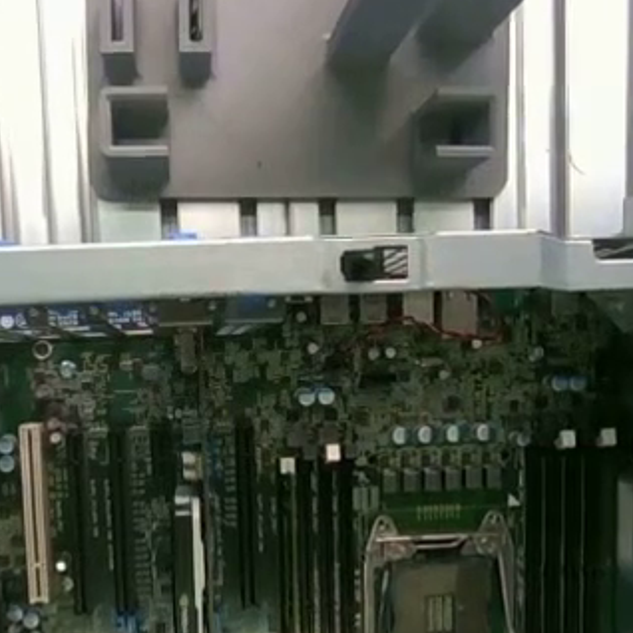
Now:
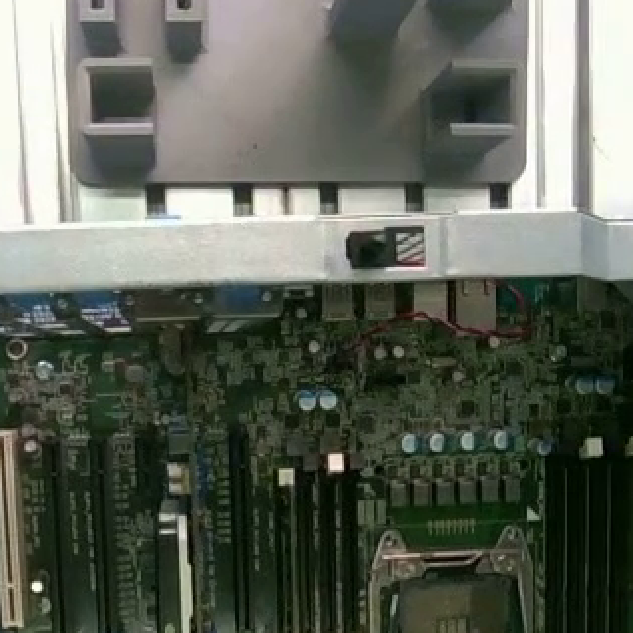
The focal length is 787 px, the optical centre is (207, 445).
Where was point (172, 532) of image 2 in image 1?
[186, 513]
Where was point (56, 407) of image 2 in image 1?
[79, 402]
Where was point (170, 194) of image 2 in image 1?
[182, 207]
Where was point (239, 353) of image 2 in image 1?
[246, 353]
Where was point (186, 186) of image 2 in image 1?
[196, 200]
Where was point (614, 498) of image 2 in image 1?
[587, 485]
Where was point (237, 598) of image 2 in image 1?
[243, 576]
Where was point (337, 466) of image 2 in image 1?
[334, 456]
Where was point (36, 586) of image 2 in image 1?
[60, 565]
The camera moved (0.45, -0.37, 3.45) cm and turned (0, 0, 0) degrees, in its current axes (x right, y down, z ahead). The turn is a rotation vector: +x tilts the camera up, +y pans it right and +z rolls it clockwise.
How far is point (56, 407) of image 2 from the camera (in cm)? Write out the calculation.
Same point in image 1: (79, 402)
Lens distortion: small
Without the rotation = (79, 402) rotated by (0, 0, 0) degrees = (79, 402)
Shift in x = 79 - 56 = 23 px
Pixels from centre = 79 - 207 = -128 px
Depth = (focal length × move right - pixels from centre × move ahead) / shift = (787 × 0.45 - (-128) × 3.45) / 23 = (354.15 - (-441.6)) / 23 = 795.75 / 23 = 34.6 cm
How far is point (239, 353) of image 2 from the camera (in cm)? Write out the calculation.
Same point in image 1: (246, 353)
Lens distortion: small
Without the rotation = (246, 353) rotated by (0, 0, 0) degrees = (246, 353)
Shift in x = 246 - 239 = 7 px, too small to triangulate
Depth by eye ≈ 35.0 cm
